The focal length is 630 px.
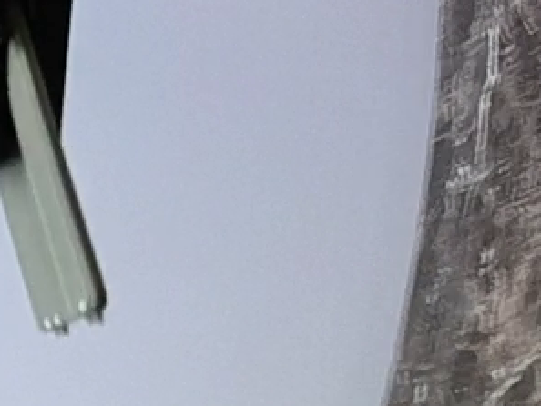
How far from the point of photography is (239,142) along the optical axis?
726 millimetres

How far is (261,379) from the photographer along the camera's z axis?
27.54 inches

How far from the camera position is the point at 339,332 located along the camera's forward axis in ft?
2.353

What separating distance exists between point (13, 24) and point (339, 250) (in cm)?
66.7

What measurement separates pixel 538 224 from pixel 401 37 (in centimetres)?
38.6

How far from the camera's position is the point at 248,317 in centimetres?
70.5

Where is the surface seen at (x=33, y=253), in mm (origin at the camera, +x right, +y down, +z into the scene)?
(-31, 7, 79)

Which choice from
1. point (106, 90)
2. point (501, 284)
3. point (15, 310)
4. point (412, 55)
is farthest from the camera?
point (412, 55)

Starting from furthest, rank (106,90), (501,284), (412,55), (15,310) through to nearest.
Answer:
(412,55) → (106,90) → (15,310) → (501,284)

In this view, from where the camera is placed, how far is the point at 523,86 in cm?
51.5

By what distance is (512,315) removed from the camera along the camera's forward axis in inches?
18.35

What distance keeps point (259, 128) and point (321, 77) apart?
10.1 centimetres

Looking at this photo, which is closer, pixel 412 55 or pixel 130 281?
pixel 130 281

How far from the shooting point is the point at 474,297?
54.0 centimetres

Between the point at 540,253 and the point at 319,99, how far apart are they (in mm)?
369

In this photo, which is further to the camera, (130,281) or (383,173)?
(383,173)

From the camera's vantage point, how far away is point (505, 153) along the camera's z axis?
1.750 feet

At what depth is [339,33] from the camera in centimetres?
76.0

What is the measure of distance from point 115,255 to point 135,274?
0.031 m

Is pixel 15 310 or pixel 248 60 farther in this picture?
pixel 248 60

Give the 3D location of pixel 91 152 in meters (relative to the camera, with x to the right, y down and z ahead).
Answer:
(-0.206, -0.058, 0.699)

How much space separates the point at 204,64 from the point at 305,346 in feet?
1.152

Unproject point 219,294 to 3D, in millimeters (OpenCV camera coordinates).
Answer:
(-56, 103, 704)
